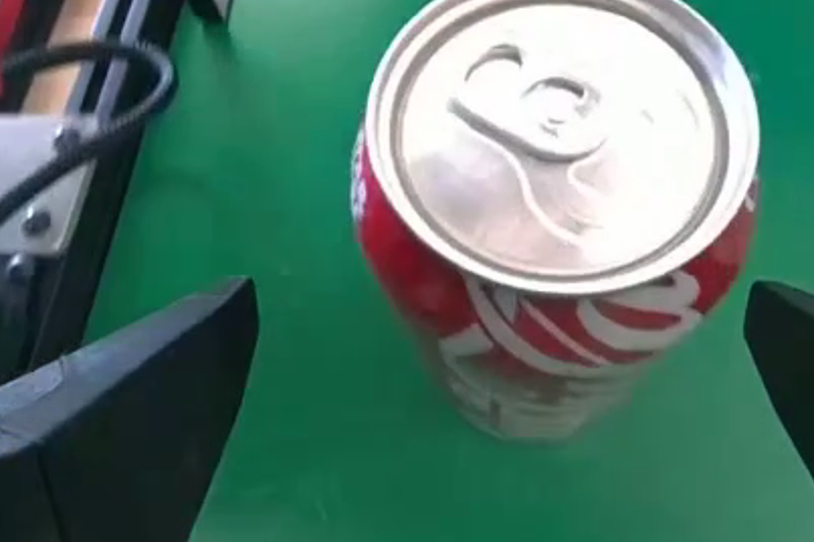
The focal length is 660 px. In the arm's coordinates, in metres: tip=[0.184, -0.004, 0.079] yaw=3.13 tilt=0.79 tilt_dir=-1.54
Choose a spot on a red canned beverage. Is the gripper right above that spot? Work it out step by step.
Red canned beverage: pixel (556, 207)
Going straight down, the gripper lands at: (504, 306)
Error right in the image ~ 0.006 m
Error up in the image ~ 0.006 m
Image right, in the arm's axes = (cos(yaw), sin(yaw)) = (cos(3.13), sin(3.13)) = (-1.000, 0.012)
Image up, in the arm's axes = (-sin(yaw), cos(yaw)) = (-0.012, -1.000)
Move = error right * image right + error up * image up = 0.006 * (-1.000, 0.012) + 0.006 * (-0.012, -1.000) = (-0.006, -0.006) m
Target = tip + move = (0.184, -0.004) + (-0.006, -0.006) = (0.178, -0.010) m
Length of the move = sqrt((-0.006)**2 + (-0.006)**2) = 0.008 m
Lined up (within 0.02 m)? 0.008 < 0.02, so yes
